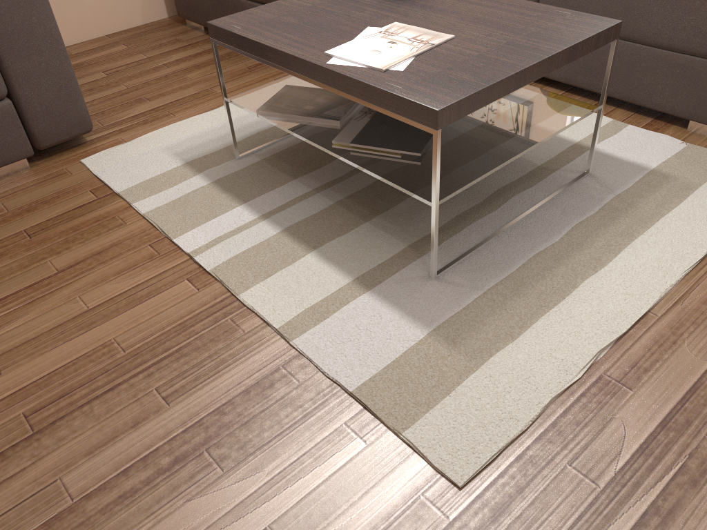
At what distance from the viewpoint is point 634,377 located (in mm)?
1533

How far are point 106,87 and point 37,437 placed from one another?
2271mm

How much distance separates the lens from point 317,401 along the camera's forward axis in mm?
1536

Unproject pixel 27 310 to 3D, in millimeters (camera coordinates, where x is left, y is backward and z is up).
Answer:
(1002, -1880, -139)

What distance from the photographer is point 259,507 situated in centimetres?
132

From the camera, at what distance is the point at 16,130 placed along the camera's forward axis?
8.13 ft

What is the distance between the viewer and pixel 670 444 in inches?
54.3

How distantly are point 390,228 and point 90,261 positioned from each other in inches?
40.0

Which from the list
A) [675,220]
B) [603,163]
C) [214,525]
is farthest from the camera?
[603,163]

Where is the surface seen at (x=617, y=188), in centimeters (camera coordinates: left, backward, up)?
(-94, -218, 27)

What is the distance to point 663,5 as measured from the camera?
2316mm

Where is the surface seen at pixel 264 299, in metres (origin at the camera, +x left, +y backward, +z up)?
(0.27, -1.84, -0.10)

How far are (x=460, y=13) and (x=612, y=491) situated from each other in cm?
156

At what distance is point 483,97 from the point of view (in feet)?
5.30

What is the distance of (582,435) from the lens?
4.64ft

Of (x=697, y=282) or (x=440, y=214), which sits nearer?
(x=697, y=282)

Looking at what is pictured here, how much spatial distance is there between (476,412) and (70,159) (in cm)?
208

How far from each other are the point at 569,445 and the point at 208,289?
1124 millimetres

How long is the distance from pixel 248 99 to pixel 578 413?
64.1 inches

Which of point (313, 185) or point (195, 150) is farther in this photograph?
point (195, 150)

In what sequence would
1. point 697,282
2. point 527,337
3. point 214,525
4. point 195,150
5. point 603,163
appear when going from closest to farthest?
point 214,525 → point 527,337 → point 697,282 → point 603,163 → point 195,150

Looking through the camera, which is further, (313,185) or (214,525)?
(313,185)

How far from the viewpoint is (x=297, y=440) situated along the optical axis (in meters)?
1.45
